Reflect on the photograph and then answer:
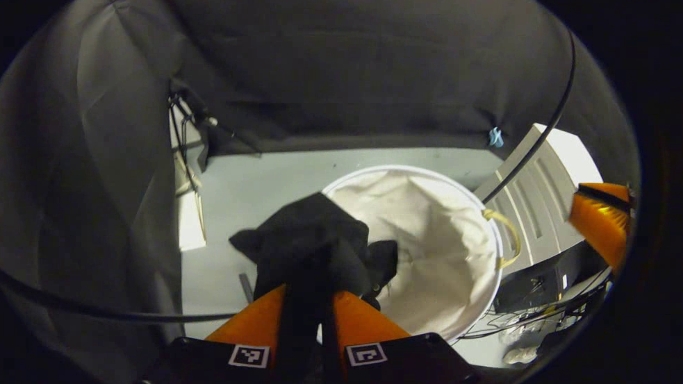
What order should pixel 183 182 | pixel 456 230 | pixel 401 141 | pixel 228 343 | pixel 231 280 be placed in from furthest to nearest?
pixel 401 141, pixel 183 182, pixel 231 280, pixel 456 230, pixel 228 343

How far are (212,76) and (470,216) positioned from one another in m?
0.899

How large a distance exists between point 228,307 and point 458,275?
2.154 ft

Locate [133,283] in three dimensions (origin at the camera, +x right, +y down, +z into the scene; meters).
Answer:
(-0.579, 0.315, 0.372)

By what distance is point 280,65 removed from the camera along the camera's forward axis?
61.9 centimetres

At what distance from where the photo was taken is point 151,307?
0.401 metres

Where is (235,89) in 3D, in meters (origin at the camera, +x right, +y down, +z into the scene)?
(-0.370, -0.430, 0.666)

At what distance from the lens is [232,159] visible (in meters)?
0.906

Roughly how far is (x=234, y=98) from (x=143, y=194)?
520 mm

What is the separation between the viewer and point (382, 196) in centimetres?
48.0

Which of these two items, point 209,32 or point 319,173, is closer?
point 209,32

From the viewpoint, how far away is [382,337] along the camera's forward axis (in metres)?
0.080

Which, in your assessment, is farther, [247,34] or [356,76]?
[356,76]

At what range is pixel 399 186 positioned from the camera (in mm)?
458

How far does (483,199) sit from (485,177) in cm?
41.5

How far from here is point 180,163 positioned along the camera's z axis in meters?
0.729

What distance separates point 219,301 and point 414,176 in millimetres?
708

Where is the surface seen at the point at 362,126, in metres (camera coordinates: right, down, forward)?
(0.097, -0.319, 0.917)

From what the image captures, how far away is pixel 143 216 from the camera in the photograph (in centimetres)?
50.1

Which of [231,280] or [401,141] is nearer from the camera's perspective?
[231,280]

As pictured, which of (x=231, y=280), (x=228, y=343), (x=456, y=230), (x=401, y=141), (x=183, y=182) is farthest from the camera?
(x=401, y=141)

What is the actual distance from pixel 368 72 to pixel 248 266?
87.5 centimetres

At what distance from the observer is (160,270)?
51.8 cm
